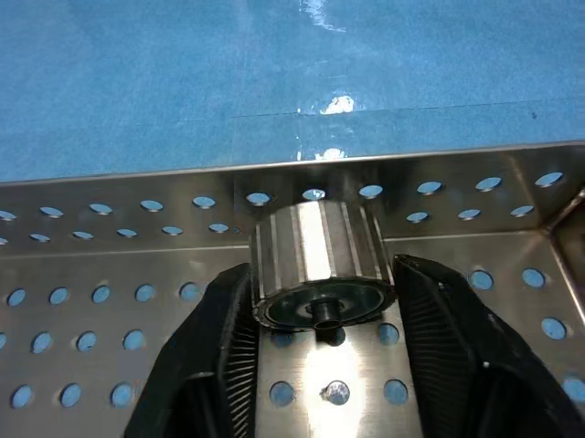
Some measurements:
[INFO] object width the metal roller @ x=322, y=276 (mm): 35
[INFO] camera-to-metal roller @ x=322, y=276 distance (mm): 84
